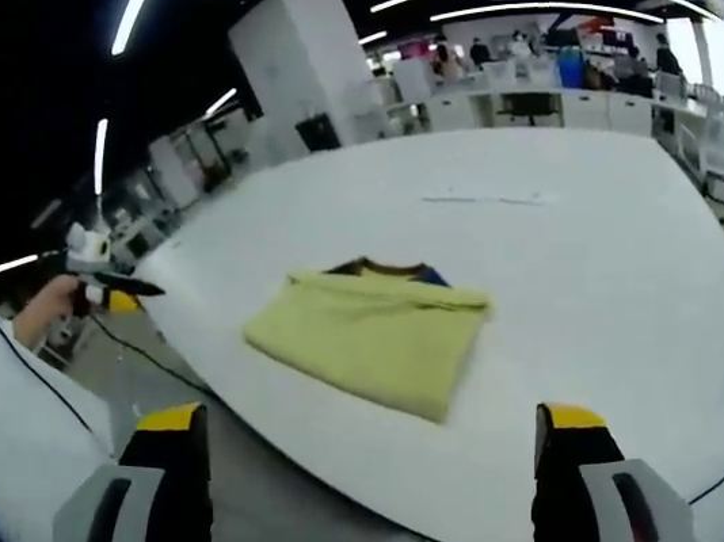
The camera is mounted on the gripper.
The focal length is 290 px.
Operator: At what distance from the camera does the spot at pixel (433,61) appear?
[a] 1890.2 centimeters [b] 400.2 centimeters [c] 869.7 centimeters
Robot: b
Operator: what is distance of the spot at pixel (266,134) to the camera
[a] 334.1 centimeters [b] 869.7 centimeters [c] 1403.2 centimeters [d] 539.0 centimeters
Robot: a
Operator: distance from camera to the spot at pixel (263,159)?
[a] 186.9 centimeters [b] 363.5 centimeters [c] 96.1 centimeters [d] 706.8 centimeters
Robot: b
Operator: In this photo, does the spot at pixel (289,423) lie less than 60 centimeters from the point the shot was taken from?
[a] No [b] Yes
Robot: b
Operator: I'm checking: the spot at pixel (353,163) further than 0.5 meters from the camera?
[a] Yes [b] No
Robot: a
